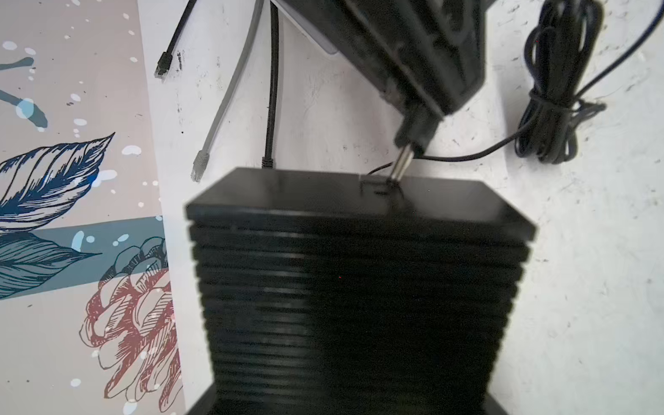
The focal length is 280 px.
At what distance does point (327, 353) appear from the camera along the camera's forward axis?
0.208ft

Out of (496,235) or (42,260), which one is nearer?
(496,235)

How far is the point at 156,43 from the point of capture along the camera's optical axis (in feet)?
1.53

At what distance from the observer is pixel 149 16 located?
48.4cm

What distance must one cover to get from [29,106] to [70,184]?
0.12 meters

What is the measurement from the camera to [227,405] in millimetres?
72

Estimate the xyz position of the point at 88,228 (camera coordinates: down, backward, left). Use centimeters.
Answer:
(3.1, -46.3, 38.1)

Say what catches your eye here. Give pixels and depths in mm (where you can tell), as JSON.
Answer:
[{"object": "grey cable", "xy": [202, 169]}, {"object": "black cable", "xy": [165, 65]}, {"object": "switch", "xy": [356, 270], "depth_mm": 56}]

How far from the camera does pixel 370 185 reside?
68 millimetres

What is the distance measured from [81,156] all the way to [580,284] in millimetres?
628

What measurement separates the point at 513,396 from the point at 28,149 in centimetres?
63.4

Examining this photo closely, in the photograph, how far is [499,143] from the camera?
14.2 centimetres

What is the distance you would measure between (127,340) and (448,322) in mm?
569

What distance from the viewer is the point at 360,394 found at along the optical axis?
0.07 metres

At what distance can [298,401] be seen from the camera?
6.9 centimetres

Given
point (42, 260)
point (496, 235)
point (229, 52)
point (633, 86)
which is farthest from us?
point (42, 260)

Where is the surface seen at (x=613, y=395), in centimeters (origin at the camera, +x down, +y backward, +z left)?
(7.6, -11.7, -12.2)

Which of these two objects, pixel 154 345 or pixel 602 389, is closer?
pixel 602 389
